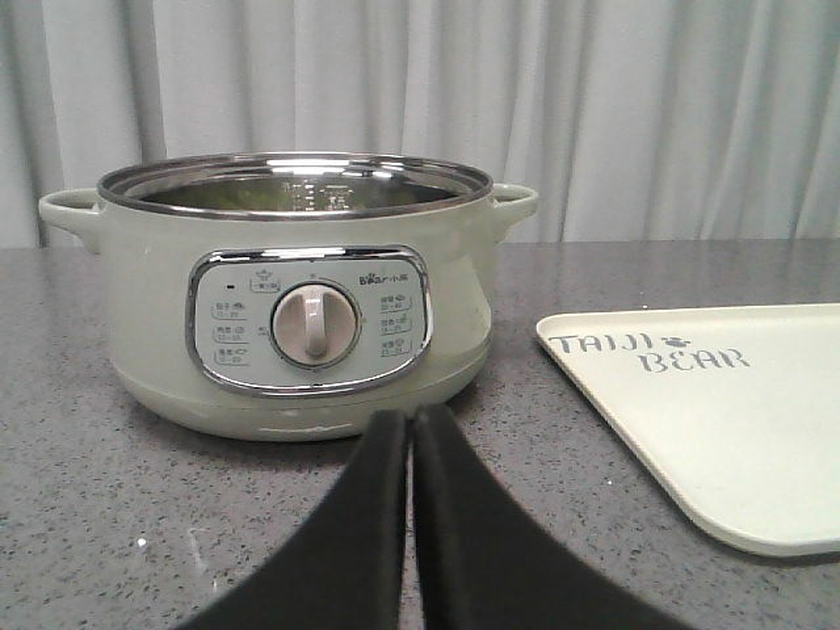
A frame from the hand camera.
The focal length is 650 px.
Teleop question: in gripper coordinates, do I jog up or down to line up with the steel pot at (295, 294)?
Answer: Down.
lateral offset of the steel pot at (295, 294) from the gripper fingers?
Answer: Left: 0.048 m.
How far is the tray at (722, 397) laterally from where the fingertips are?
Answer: Right: 0.205 m.
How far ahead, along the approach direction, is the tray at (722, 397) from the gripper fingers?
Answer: 0.257 m.
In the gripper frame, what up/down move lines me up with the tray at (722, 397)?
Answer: Down: 0.146 m.
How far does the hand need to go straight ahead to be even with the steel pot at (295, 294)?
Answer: 0.178 m.
